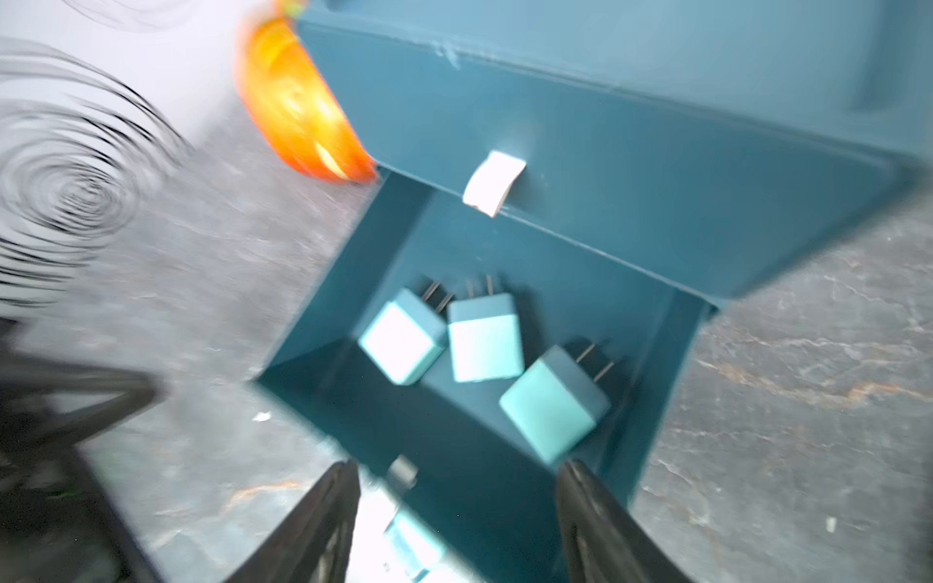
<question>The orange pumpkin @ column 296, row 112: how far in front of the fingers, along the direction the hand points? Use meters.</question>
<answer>About 0.261 m, forward only.</answer>
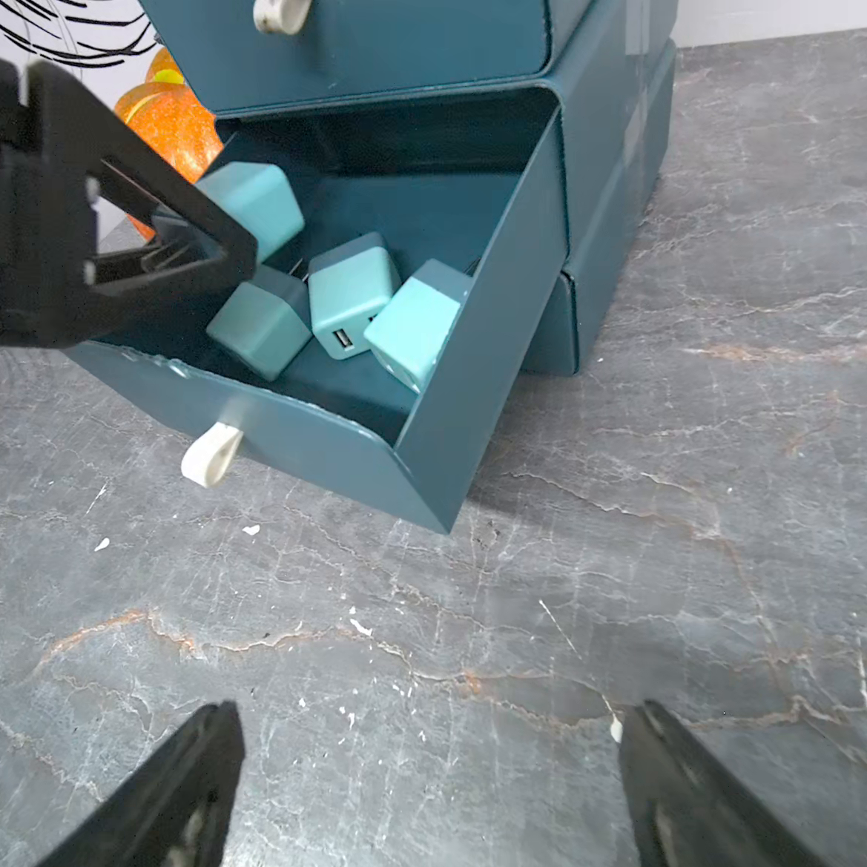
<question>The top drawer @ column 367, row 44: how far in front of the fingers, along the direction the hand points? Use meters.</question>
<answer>About 0.170 m, forward only.</answer>
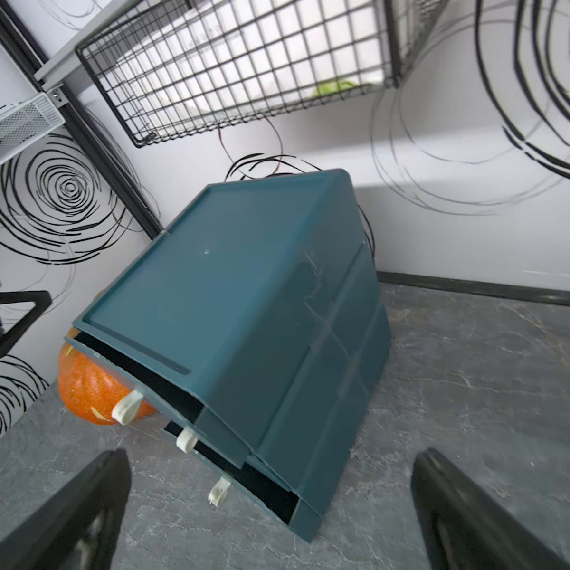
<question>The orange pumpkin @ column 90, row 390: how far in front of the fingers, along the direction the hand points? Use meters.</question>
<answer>About 0.248 m, forward only.</answer>
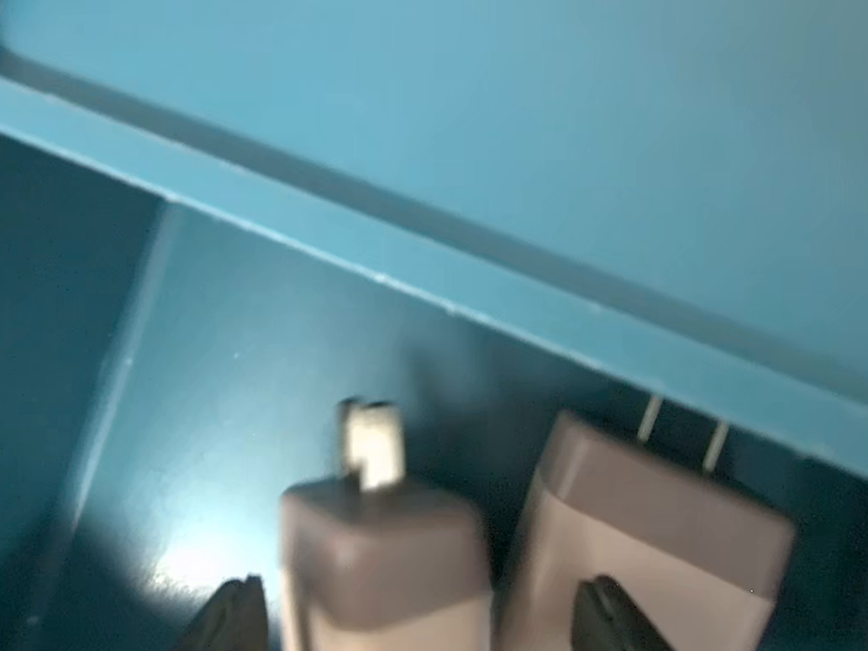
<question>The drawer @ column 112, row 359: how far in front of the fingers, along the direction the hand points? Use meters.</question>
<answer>About 0.053 m, forward only.</answer>
